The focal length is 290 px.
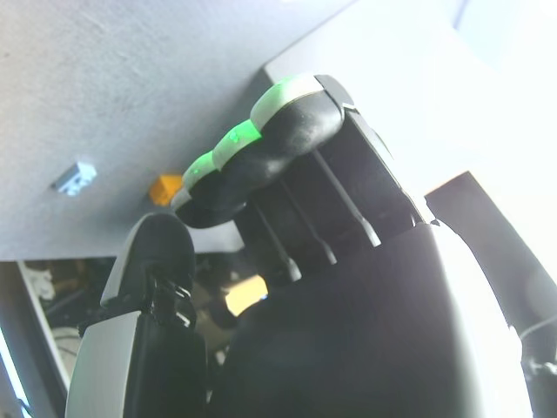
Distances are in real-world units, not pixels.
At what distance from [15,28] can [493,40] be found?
0.44 meters

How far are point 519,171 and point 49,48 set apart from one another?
0.57m

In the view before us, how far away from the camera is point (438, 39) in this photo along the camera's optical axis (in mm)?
222

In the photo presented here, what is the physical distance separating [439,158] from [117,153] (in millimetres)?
271

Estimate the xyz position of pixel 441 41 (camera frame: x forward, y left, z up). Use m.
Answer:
(0.222, -0.112, 0.141)

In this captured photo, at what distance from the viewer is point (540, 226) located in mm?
481

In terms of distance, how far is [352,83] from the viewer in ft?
0.76

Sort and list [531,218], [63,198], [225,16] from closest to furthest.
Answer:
[225,16] < [63,198] < [531,218]

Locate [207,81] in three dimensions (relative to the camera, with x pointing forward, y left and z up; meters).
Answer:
(0.237, 0.075, 0.117)

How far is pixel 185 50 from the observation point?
0.20 metres

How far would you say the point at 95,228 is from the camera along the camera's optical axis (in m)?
0.35

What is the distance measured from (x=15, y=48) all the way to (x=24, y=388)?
1.737 feet

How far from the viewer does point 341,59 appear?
0.780ft

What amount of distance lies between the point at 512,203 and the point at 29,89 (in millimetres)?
638

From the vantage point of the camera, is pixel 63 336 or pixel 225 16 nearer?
pixel 225 16

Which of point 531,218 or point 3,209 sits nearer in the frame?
point 3,209

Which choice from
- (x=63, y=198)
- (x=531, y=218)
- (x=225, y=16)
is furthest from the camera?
(x=531, y=218)

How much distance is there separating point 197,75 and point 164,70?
27 mm

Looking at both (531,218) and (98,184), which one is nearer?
(98,184)

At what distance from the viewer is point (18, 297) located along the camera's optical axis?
0.50 metres

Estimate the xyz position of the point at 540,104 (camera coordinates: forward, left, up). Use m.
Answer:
(0.351, -0.302, 0.148)

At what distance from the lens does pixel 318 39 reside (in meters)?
0.24

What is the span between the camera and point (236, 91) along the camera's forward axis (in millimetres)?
265
